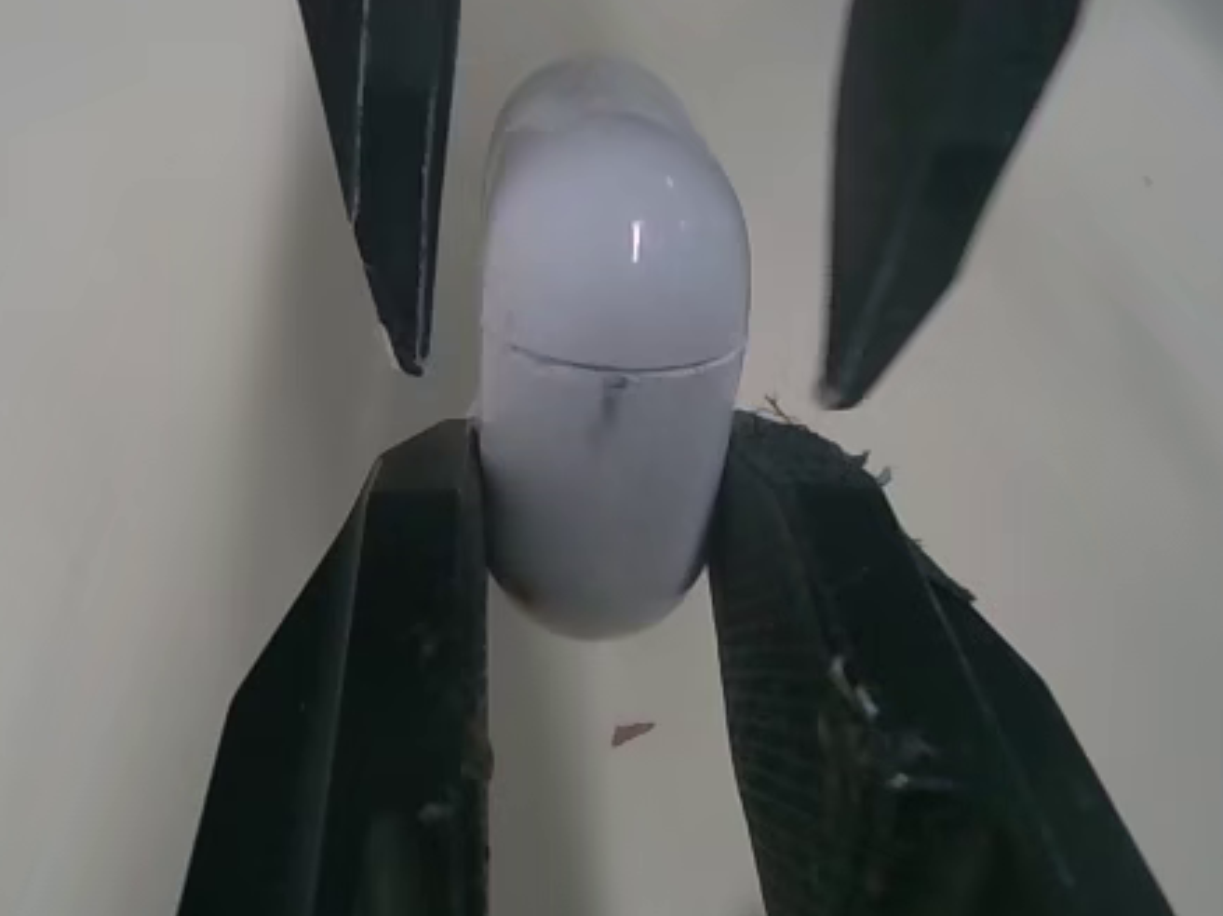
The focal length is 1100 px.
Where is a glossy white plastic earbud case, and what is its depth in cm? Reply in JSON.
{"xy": [612, 272], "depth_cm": 7.3}
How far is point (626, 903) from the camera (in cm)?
14.3
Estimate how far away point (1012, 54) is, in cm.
9.2
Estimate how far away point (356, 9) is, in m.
0.097
